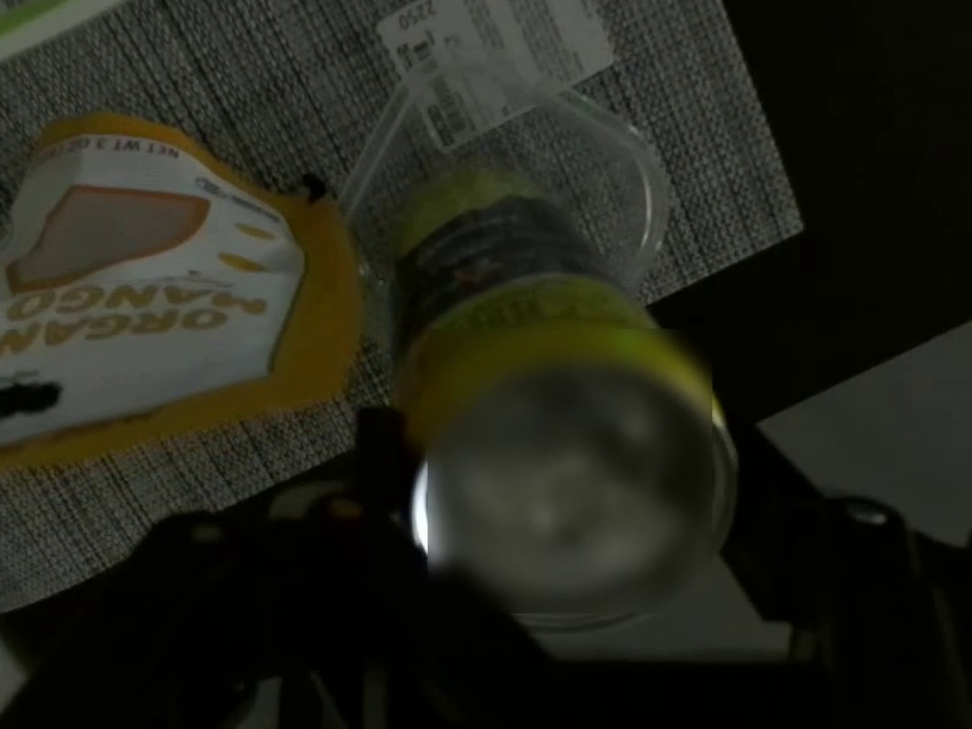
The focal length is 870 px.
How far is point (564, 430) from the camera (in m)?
0.139
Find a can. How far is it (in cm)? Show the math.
Pixel: (573, 497)
Edge pixels: (406, 416), (703, 373)
Span in the image = √((703 - 406)² + (416 - 373)²) = 300 px
Actual span ≈ 4.8 cm
Depth = focal length × actual span / span in the image = 870 × 4.8 / 300 = 13.9 cm
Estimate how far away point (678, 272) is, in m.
0.289
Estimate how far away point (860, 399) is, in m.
0.305
